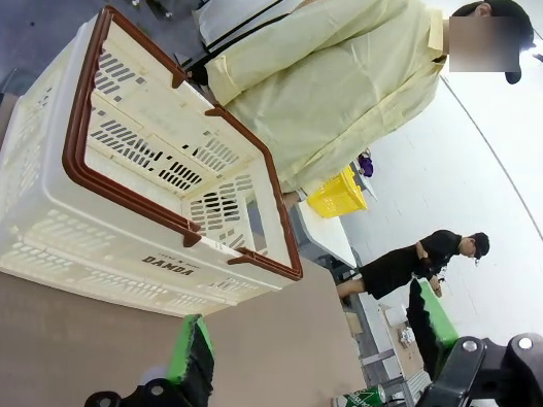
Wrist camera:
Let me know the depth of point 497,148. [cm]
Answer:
397.1
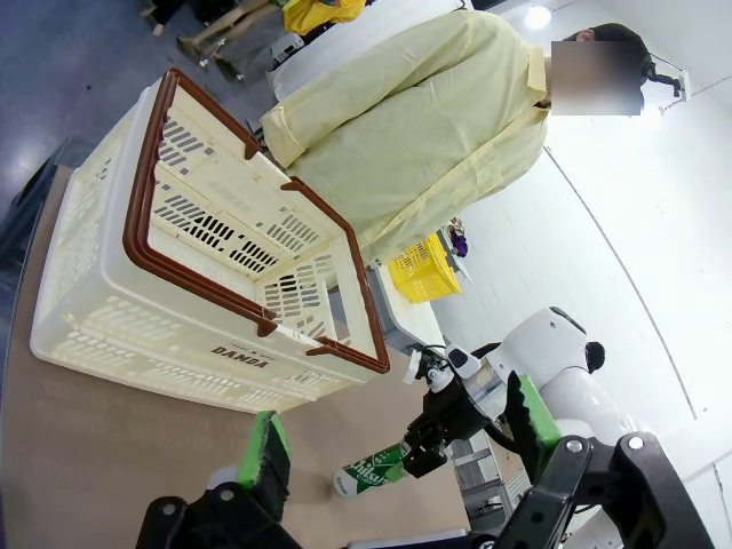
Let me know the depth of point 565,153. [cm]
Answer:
455.3
